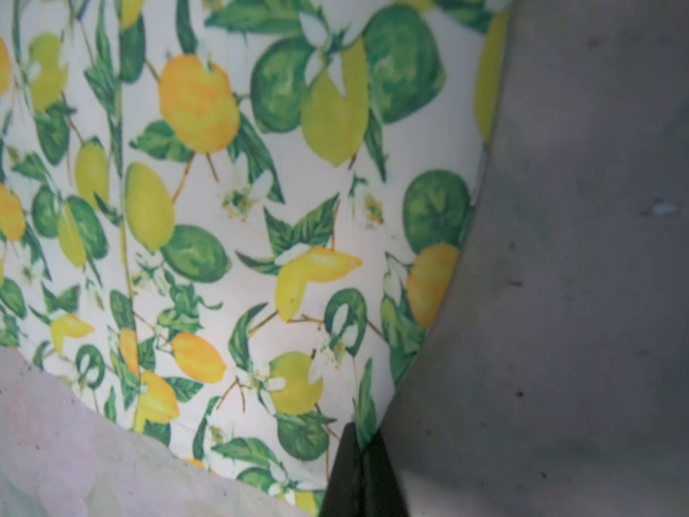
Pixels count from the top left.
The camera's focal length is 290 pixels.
For this image, is the surface at (430,377) less than 7 cm away from the camera? No.
For this image, is the surface at (292,396) less than 5.9 cm away from the camera? No.
For this image, is the surface at (305,460) less than 20 cm away from the camera? Yes.
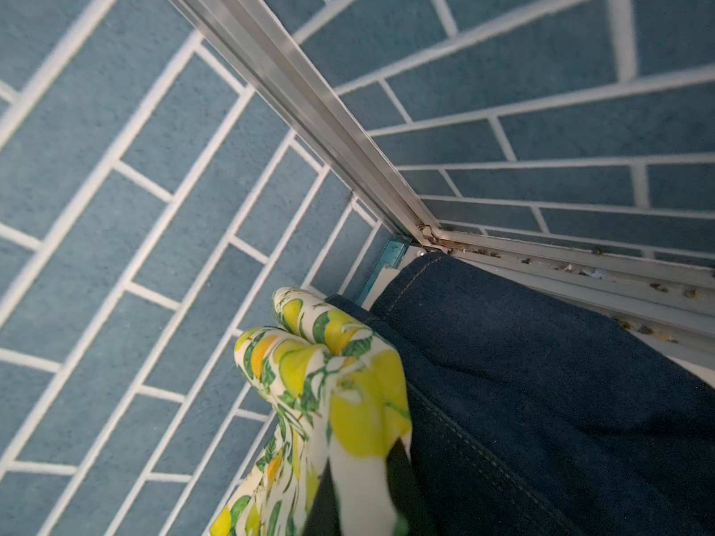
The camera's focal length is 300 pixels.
For this image, is the surface at (168,498) less than 60 cm away from the camera? Yes.
For this image, is the surface at (468,91) less than 30 cm away from the camera? Yes.
For this image, is the surface at (573,94) less than 6 cm away from the camera? No.
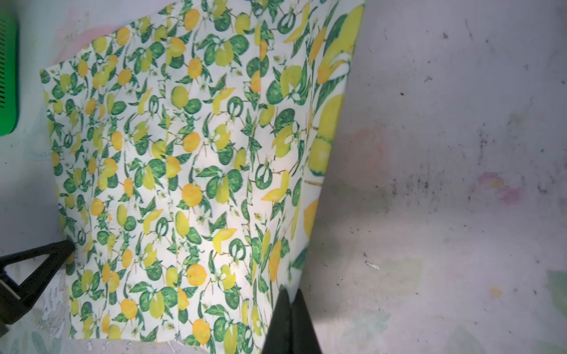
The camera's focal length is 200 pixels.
For this image, is the surface at (225,203) less than 40 cm away from the camera? Yes.
For this image, is the surface at (499,210) less than 34 cm away from the camera? Yes.
For this image, is the surface at (414,116) less than 6.6 cm away from the camera? No.
